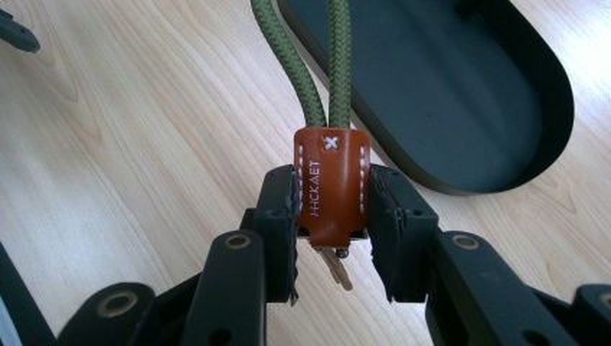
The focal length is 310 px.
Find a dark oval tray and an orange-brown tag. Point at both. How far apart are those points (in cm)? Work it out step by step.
Dark oval tray: pixel (463, 97), depth ≈ 27.2 cm
Orange-brown tag: pixel (332, 147), depth ≈ 9.3 cm
Difference in the image plane ≈ 14.2 cm
Depth difference = 27.2 - 9.3 = 17.9 cm
Straight-line distance = √(difference in the image plane² + depth difference²) = √(14.2² + 17.9²) = 22.8 cm
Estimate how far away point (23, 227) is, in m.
0.24
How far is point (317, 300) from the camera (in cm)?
23.9
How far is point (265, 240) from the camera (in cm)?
7.5
